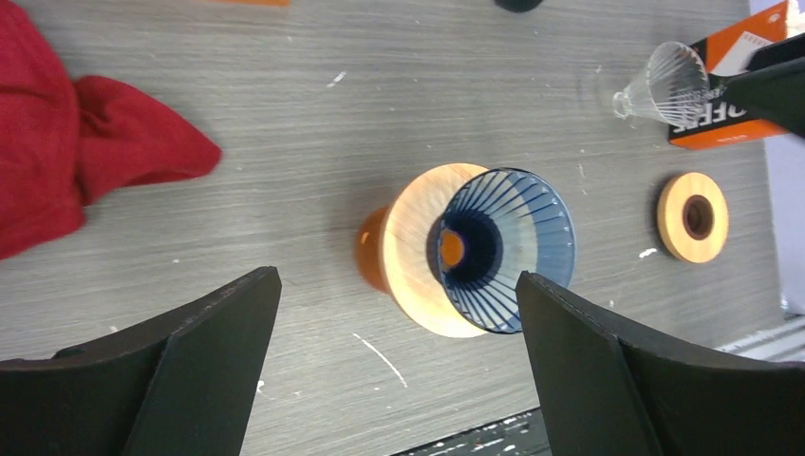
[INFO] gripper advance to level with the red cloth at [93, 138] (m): 0.154
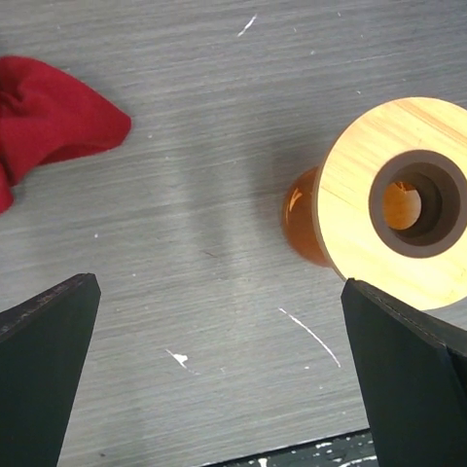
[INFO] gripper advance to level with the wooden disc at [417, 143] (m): 0.107
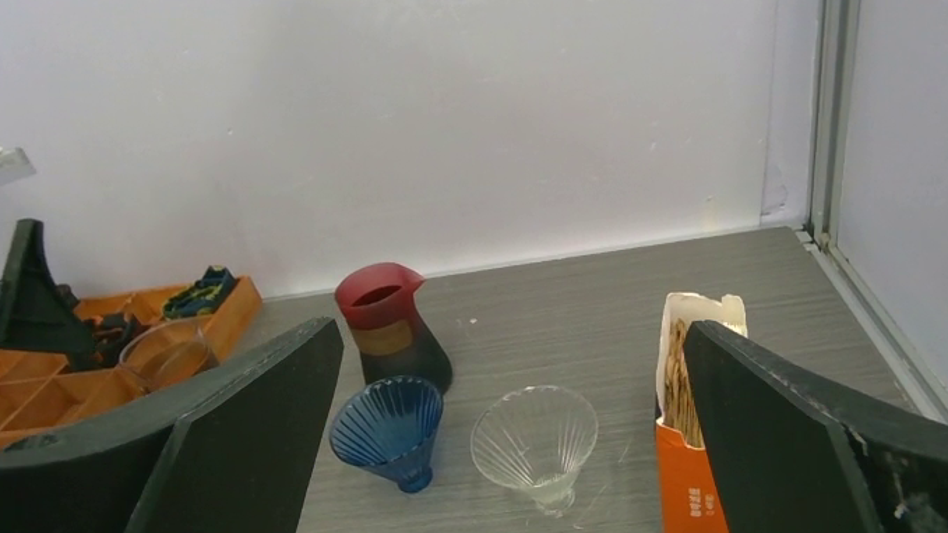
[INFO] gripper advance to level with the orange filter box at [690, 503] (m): 0.046
